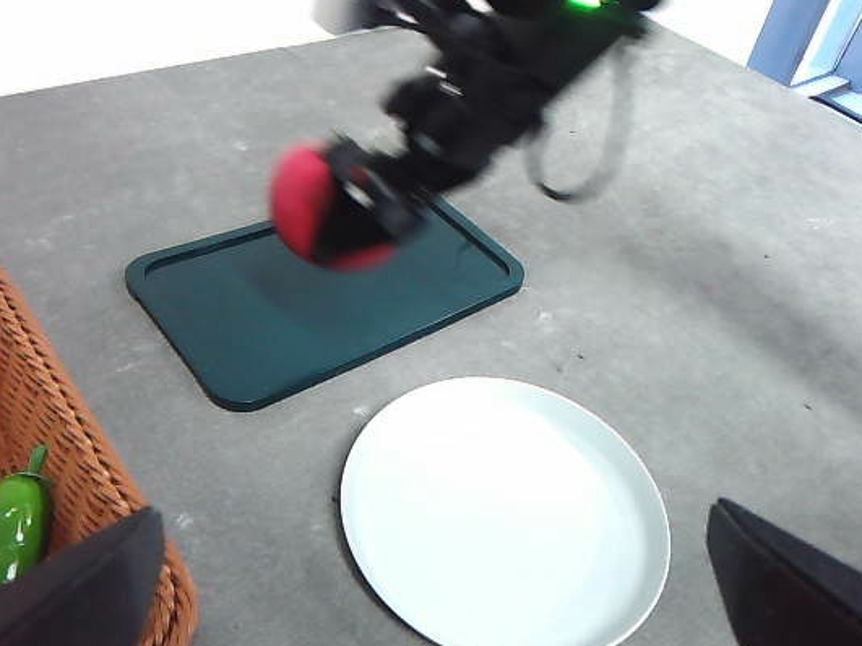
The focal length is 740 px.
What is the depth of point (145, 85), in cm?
73.4
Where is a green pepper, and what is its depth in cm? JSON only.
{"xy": [13, 516], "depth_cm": 34.1}
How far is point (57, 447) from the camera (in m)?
0.36
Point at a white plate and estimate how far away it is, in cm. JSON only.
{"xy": [504, 520], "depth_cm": 42.9}
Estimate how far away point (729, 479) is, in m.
0.48
